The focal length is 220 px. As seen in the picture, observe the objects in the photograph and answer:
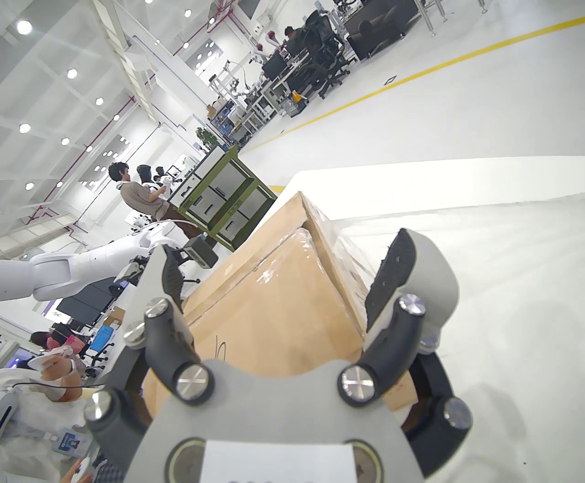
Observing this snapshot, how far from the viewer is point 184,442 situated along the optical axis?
0.04 m

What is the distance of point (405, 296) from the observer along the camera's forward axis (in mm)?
74

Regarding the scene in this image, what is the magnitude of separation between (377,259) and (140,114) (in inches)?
286.50

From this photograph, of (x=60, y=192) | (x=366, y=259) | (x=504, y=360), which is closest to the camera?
(x=504, y=360)

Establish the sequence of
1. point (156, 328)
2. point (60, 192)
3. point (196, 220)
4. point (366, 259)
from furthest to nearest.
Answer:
point (60, 192) > point (196, 220) > point (366, 259) > point (156, 328)

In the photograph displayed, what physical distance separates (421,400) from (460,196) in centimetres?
33.8

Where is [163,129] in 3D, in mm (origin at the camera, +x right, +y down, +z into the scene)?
(-3210, -2635, 5605)

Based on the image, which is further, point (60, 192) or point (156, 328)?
point (60, 192)

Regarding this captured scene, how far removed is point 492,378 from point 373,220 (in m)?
0.28

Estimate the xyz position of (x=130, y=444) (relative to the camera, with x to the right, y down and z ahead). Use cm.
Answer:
(-3.9, 5.4, 4.9)

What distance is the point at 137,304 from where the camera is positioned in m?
0.08

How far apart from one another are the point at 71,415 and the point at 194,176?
5.473 feet

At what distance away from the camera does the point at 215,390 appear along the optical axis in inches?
2.19

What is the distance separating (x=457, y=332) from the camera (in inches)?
8.64

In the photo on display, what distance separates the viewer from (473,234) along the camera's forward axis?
0.27 meters

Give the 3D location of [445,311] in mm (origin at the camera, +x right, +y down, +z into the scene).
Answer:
(56, 29, 73)

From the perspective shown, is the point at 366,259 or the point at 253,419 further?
the point at 366,259

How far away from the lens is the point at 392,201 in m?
0.40

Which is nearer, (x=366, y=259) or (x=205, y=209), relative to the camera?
(x=366, y=259)

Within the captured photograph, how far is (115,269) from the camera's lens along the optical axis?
1.776 feet

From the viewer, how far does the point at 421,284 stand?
0.08 m

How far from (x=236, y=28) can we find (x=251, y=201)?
593.6 cm
